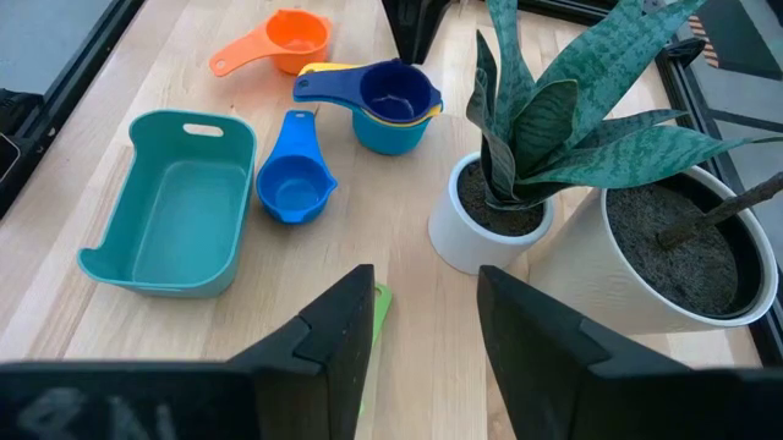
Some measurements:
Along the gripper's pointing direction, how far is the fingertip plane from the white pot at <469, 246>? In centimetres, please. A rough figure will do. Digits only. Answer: 21
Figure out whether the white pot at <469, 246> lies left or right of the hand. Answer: right
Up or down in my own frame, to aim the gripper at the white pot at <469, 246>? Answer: down
